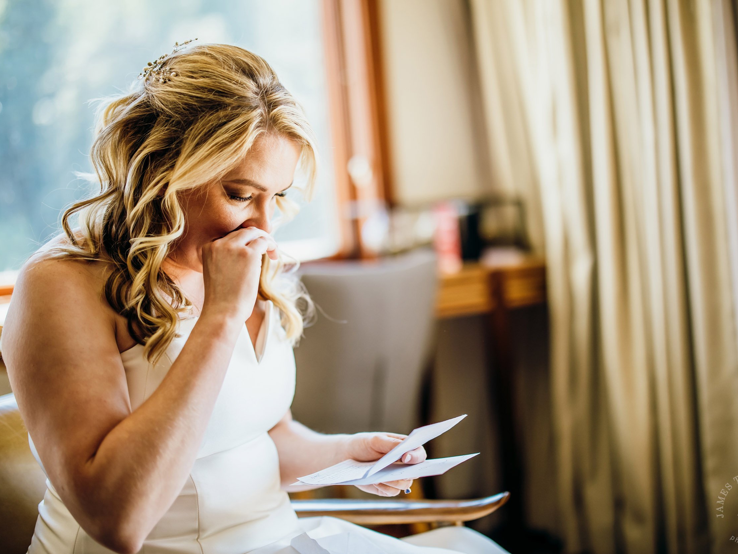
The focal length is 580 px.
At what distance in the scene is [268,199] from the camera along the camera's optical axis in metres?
0.78

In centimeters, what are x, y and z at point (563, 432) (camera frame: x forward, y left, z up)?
(179, -61, -49)

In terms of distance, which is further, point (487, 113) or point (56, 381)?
point (487, 113)

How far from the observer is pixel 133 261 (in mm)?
729

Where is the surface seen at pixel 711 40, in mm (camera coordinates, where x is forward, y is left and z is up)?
(1202, -725, 501)

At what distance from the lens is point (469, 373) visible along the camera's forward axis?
2.22 m

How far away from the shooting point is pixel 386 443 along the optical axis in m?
0.78

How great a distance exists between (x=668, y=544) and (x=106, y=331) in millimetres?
1499

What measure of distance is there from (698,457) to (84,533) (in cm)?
137

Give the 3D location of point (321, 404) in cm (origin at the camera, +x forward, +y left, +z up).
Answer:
(142, 12, -31)

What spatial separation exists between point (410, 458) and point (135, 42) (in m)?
1.57

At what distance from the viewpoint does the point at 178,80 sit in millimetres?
725

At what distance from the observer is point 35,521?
2.58 feet

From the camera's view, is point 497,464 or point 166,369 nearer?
point 166,369

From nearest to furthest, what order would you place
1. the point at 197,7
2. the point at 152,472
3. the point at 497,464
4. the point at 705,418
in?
1. the point at 152,472
2. the point at 705,418
3. the point at 197,7
4. the point at 497,464

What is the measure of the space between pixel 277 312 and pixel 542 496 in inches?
59.9

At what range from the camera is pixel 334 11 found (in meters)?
2.13

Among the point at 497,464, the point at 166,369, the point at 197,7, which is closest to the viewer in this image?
the point at 166,369

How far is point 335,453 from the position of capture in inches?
34.2

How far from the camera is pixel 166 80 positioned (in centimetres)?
73

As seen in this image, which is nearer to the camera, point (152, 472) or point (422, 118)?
point (152, 472)

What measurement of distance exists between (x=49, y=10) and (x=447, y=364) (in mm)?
1671

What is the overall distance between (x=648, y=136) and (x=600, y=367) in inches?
27.6
